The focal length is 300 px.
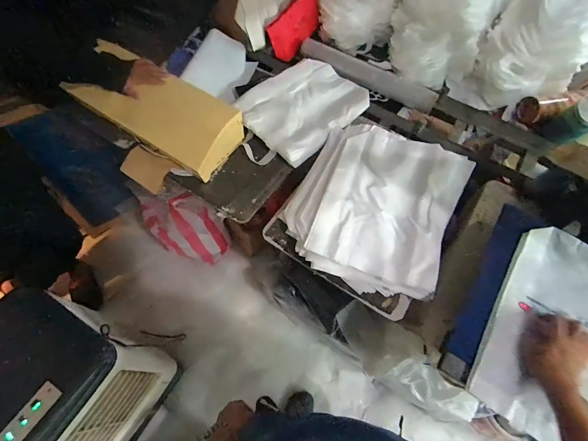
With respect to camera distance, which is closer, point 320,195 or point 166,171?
point 320,195

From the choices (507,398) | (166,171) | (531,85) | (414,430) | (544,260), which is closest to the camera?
(507,398)

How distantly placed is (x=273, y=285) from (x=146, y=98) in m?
0.75

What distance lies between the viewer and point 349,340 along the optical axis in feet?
3.35

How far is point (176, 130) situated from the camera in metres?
0.89

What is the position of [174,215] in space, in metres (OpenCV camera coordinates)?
(-0.478, -0.021, 1.194)

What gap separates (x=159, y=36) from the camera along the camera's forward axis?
1090mm

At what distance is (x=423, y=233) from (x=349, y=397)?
89.6 cm

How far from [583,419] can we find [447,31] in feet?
3.52

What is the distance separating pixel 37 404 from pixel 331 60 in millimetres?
1263

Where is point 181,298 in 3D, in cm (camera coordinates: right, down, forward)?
(-54.6, 37.7, 145.0)

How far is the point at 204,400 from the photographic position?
136.4 centimetres

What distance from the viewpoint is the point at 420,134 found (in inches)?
38.87

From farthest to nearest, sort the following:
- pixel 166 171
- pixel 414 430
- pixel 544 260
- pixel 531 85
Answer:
pixel 414 430, pixel 531 85, pixel 166 171, pixel 544 260

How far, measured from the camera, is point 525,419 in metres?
0.53

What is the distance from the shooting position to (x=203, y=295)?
148.1 centimetres

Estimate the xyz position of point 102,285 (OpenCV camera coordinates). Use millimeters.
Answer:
(-889, 304, 1378)

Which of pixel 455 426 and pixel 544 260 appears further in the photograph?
pixel 455 426

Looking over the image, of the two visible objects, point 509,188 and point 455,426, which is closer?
point 509,188

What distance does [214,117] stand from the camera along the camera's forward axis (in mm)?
888

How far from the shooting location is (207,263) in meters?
1.48

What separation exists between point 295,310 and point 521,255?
0.74 m

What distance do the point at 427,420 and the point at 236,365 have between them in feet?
2.75
